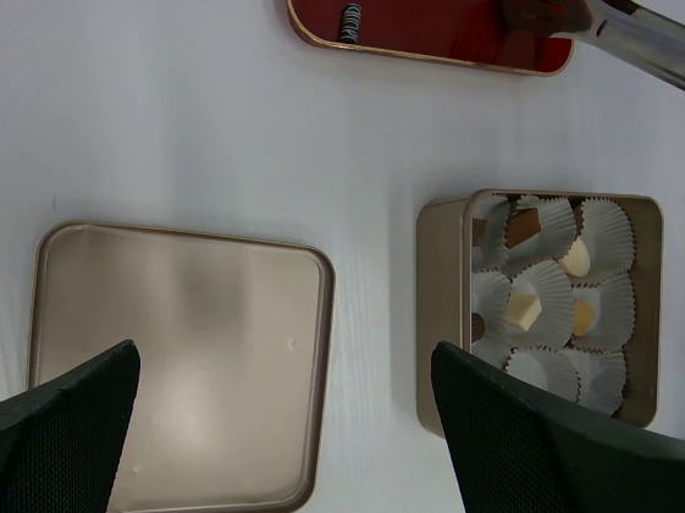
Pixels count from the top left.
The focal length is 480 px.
(1) Sideways adjustment for the red tray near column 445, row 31? No need to be exact. Say it as you would aloud.
Solution: Right one hundred eighteen millimetres
